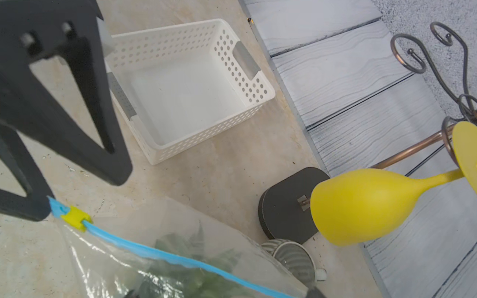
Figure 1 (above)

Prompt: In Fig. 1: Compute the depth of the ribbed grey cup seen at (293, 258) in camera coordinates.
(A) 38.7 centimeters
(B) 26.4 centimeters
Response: (A) 38.7 centimeters

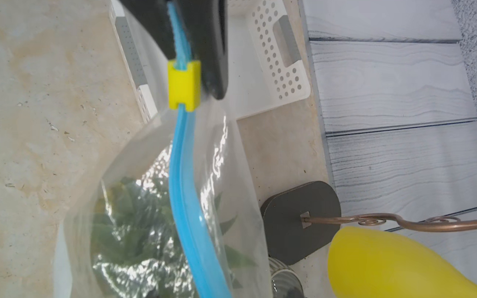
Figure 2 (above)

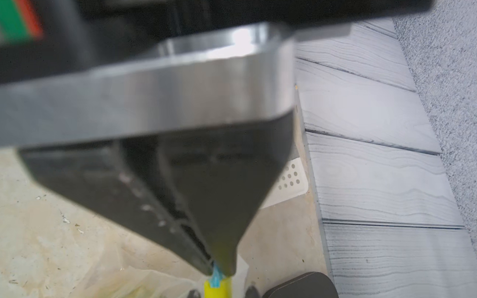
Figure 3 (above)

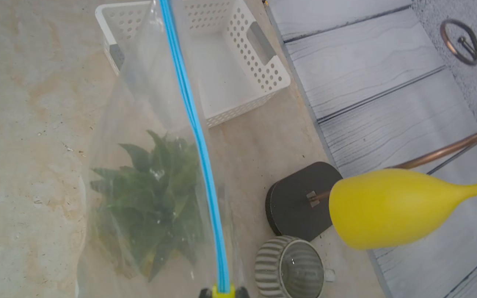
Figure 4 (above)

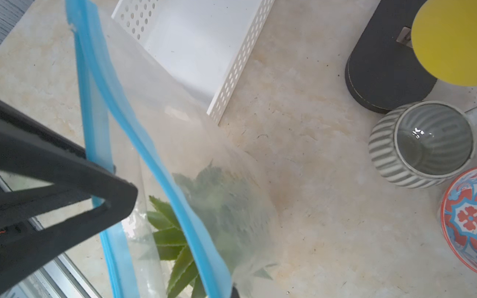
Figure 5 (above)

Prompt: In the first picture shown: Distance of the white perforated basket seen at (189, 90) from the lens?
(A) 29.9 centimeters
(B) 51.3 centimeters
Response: (B) 51.3 centimeters

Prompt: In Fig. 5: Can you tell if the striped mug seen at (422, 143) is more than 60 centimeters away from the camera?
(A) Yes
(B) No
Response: (B) No

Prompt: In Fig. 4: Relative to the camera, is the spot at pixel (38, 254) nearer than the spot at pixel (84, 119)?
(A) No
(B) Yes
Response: (B) Yes

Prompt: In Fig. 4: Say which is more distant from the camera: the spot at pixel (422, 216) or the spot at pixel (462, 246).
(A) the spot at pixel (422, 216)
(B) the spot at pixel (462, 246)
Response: (B) the spot at pixel (462, 246)

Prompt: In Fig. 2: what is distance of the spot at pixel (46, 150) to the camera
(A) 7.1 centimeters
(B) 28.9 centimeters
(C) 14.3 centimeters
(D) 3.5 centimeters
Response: (B) 28.9 centimeters

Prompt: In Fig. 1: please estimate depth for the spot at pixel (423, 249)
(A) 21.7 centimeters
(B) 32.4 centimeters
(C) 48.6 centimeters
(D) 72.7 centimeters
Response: (C) 48.6 centimeters

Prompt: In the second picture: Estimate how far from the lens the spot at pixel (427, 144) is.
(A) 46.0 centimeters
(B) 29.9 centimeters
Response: (A) 46.0 centimeters

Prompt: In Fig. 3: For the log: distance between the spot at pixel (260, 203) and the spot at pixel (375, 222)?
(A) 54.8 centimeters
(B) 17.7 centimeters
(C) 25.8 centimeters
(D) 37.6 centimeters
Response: (A) 54.8 centimeters

